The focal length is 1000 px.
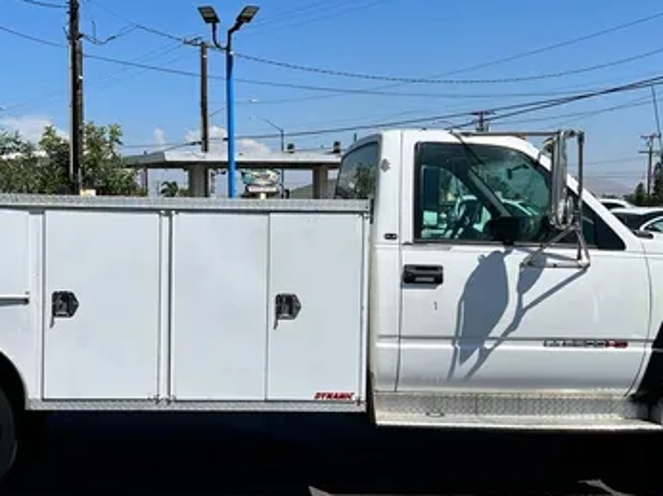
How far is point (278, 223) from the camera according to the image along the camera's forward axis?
17.9ft

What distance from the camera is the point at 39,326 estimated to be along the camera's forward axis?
5.28m

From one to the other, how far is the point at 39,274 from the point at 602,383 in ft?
10.7

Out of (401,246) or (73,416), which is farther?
(73,416)

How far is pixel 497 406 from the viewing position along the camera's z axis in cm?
583

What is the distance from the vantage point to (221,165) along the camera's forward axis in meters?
40.8

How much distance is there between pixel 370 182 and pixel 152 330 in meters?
1.61

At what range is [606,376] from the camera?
593 centimetres

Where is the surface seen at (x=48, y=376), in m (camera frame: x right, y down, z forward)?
(-1.54, 0.70, 5.32)

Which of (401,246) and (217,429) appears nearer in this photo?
(401,246)

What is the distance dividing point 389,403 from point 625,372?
1.38 m

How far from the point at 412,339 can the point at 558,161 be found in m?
1.26

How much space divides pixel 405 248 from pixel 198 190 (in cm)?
3417

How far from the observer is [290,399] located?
5.52 meters

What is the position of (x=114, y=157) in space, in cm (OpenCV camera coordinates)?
(-892, -369, 4038)

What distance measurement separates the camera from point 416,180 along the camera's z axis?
581cm

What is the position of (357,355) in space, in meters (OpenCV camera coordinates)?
(0.14, 0.60, 5.59)

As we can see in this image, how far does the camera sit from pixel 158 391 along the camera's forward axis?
544cm

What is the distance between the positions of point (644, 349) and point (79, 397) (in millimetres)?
3221

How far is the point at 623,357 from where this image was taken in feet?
19.4

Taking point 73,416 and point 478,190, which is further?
point 73,416
